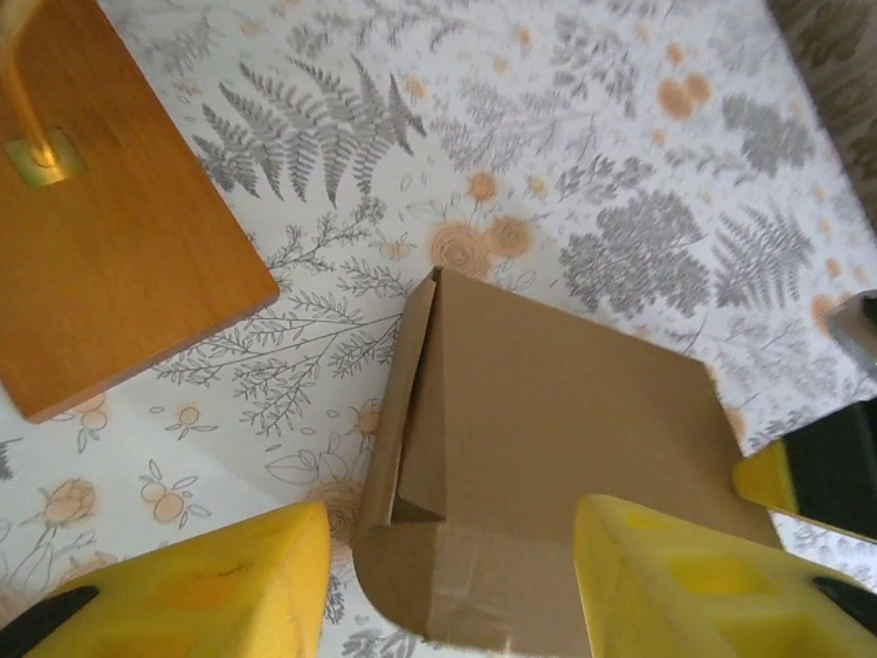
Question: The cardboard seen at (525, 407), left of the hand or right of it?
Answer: right

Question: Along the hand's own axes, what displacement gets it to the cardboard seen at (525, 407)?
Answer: right by 3.5 cm / down by 6.7 cm / forward by 13.5 cm

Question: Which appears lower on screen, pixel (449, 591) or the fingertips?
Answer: pixel (449, 591)

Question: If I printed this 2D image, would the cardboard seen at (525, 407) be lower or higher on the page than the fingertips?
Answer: higher

